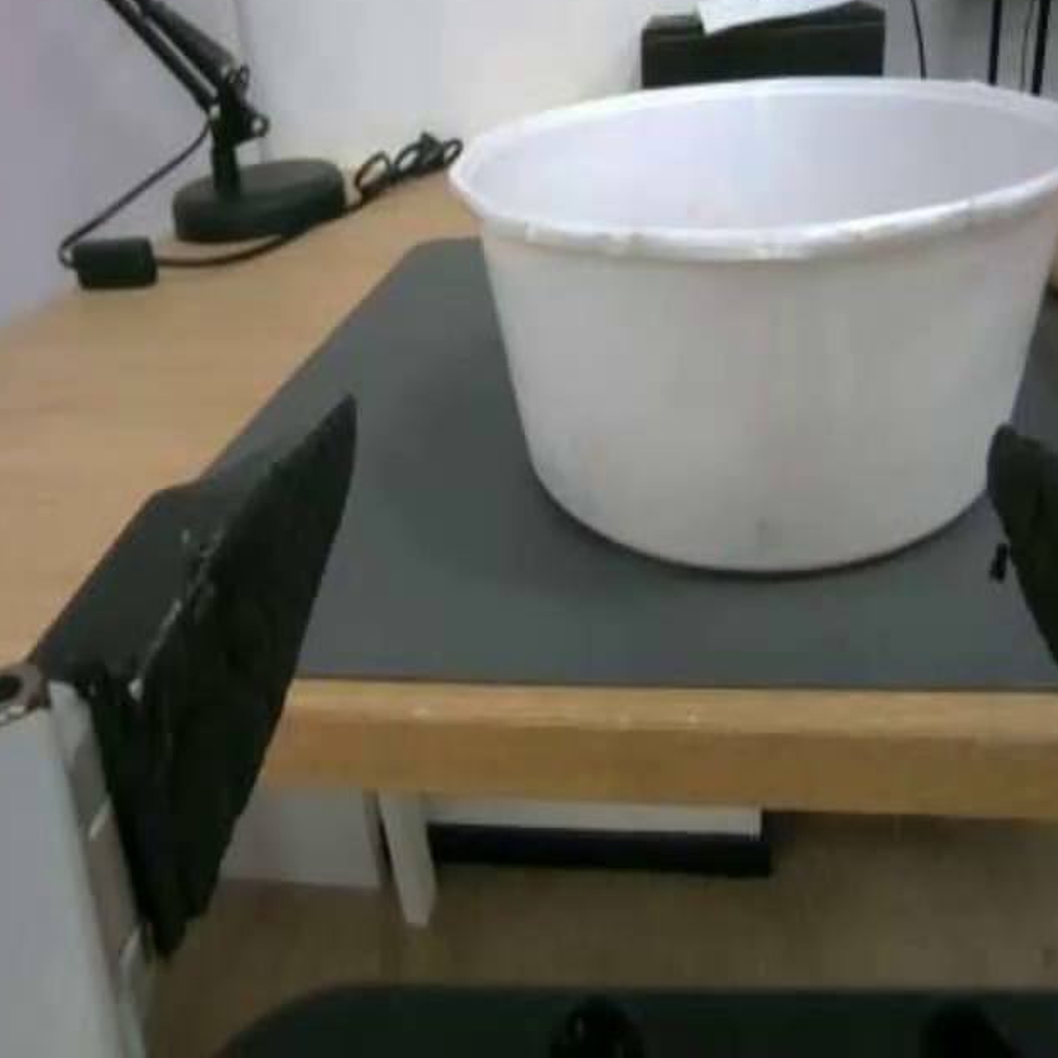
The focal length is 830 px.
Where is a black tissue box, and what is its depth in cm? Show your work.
Position in the image: (840, 39)
Endpoints: (642, 50), (883, 37)
Apparent span = √((883 - 642)² + (50 - 37)²) = 241 px
Actual span ≈ 19.0 cm
Distance = focal length · actual span / apparent span = 830 · 19.0 / 241 = 65.4 cm
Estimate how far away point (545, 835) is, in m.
1.158
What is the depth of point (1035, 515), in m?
0.114
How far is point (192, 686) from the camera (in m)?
0.084
